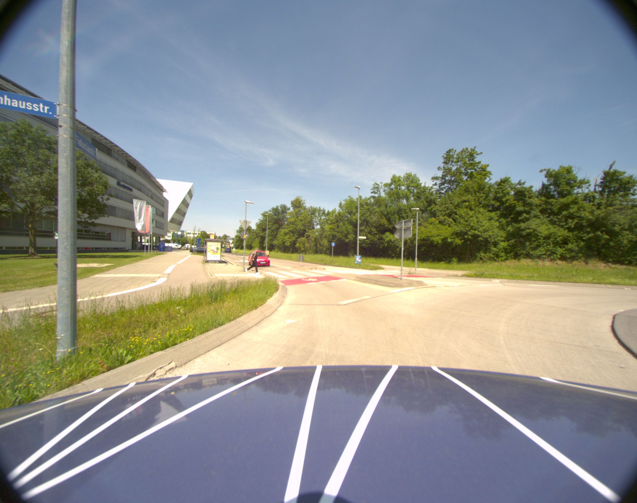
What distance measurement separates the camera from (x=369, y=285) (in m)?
11.0

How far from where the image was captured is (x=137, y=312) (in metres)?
5.05

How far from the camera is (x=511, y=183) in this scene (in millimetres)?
25395

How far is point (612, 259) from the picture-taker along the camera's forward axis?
65.7 ft

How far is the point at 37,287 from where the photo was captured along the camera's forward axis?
26.1 ft

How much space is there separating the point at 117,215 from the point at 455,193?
5500cm

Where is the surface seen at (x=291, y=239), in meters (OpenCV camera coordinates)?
(-7.49, -3.86, 58.49)

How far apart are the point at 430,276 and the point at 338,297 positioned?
11.4 meters

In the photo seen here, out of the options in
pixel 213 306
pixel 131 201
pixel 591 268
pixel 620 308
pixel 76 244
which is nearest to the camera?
pixel 213 306

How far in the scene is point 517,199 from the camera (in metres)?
23.1

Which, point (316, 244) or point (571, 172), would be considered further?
point (316, 244)

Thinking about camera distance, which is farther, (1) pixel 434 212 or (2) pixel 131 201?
(2) pixel 131 201

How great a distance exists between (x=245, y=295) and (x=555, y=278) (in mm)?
18058

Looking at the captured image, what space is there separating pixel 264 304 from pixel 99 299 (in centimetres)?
537

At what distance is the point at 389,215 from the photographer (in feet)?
105

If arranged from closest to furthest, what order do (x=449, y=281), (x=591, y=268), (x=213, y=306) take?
1. (x=213, y=306)
2. (x=449, y=281)
3. (x=591, y=268)

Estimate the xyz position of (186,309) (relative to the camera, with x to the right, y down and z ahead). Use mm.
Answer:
(-3448, 1427, 5805)

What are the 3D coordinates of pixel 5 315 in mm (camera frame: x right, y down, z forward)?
(-7413, 1456, 5280)

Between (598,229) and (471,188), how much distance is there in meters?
11.3

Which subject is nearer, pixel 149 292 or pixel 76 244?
pixel 149 292

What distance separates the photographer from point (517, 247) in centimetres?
2263

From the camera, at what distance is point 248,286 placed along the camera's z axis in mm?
7815

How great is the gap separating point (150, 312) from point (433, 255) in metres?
28.6
